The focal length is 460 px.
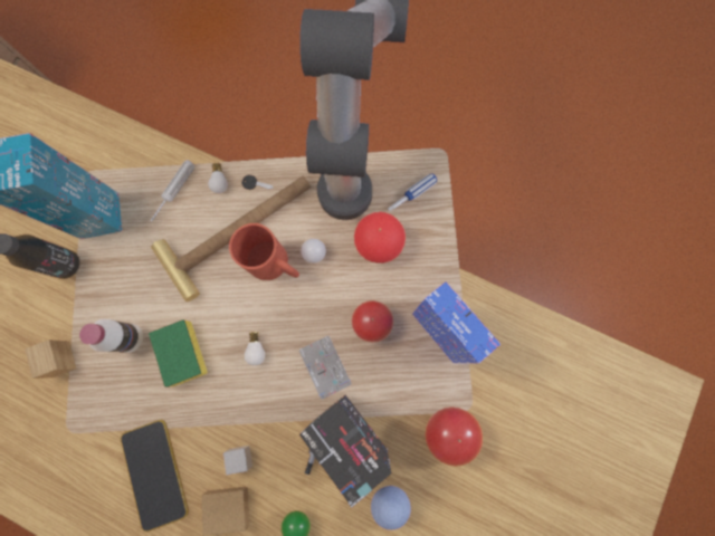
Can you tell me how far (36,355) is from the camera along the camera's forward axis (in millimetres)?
703

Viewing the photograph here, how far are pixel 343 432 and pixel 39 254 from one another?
0.521m

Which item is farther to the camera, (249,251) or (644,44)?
(644,44)

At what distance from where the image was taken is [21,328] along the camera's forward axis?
763 mm

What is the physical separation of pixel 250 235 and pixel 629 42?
1674 mm

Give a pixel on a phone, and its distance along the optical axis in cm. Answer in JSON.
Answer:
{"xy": [154, 476], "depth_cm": 70.3}

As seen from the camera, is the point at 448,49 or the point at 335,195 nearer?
the point at 335,195

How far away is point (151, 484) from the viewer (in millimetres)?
701

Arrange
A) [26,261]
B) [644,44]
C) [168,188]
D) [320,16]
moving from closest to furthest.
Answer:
[320,16], [26,261], [168,188], [644,44]

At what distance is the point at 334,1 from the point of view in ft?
5.726

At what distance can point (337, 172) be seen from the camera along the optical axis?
2.014ft

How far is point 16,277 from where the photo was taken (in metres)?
0.782

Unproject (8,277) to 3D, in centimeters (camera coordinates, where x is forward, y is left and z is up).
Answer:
(78.2, 58.8, -1.6)

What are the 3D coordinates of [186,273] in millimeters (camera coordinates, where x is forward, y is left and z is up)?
(758, 280, -8)

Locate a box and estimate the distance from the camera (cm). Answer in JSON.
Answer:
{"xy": [348, 450], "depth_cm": 55.5}

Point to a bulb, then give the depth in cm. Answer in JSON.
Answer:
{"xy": [218, 179], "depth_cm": 77.5}

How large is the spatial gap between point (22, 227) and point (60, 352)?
0.799ft

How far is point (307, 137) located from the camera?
0.591 meters

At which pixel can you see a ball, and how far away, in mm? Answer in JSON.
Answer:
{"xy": [390, 507], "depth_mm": 641}

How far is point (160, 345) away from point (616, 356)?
711mm

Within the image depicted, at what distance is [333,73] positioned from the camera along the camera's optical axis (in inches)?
20.72
